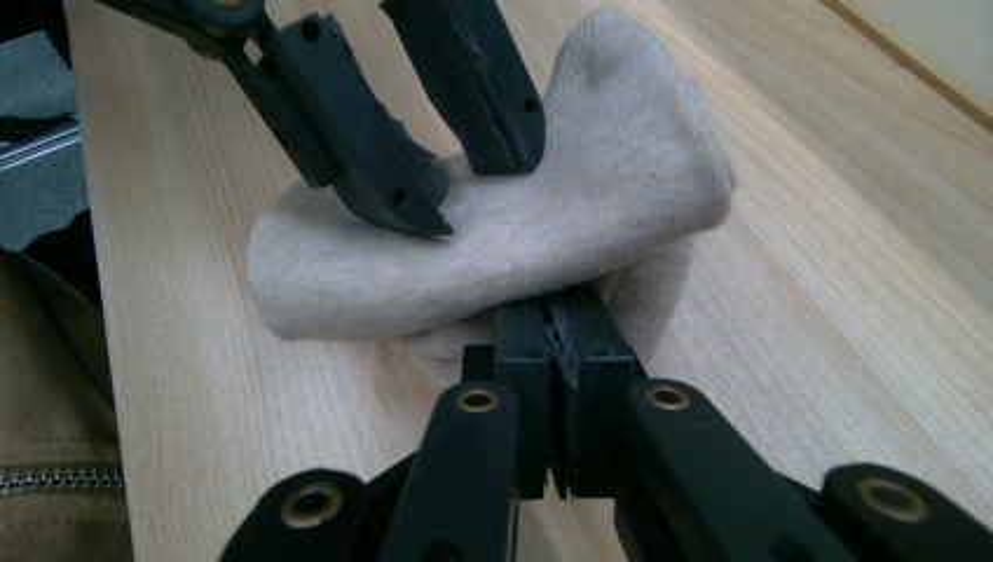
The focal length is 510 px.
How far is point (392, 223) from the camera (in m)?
0.088
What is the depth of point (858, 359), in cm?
11.1
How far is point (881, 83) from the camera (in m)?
0.147
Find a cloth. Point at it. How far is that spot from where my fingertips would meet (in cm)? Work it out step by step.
Where the fingertips would meet: at (536, 310), depth ≈ 11.2 cm
Cloth: at (593, 218), depth ≈ 8.0 cm
Ahead = object depth − fingertip depth = 8.0 − 11.2 = -3.2 cm
Right of the fingertips ≈ 0.6 cm
Down from the fingertips ≈ -1.6 cm
Straight-line distance = √(ahead² + right² + down²) = √((-3.2)² + 0.6² + (-1.6)²) = 3.6 cm
